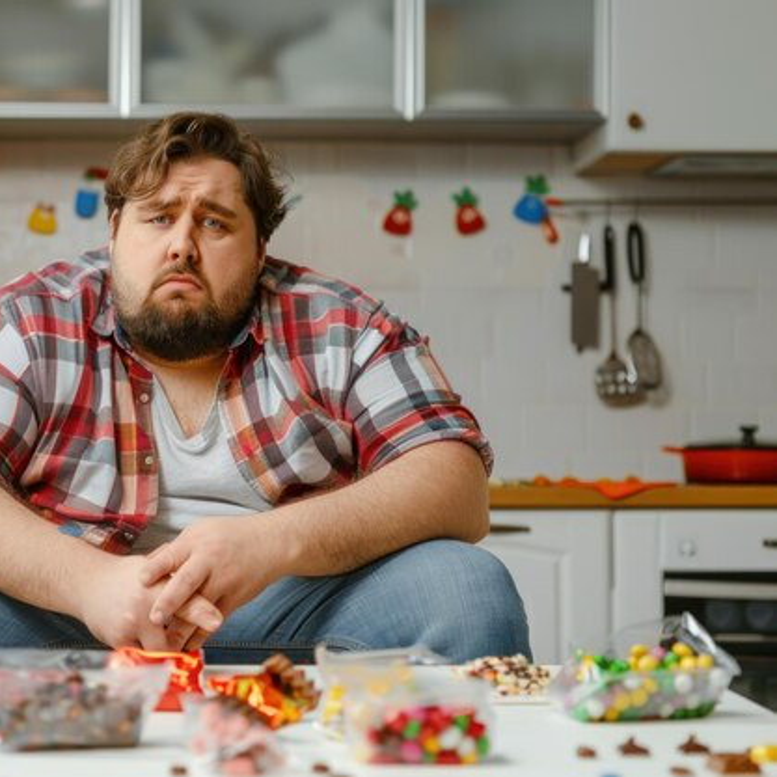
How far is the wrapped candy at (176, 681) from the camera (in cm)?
141.9
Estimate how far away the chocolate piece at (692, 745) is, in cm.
119.6
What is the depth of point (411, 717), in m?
1.15
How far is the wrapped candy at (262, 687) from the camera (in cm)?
130.4
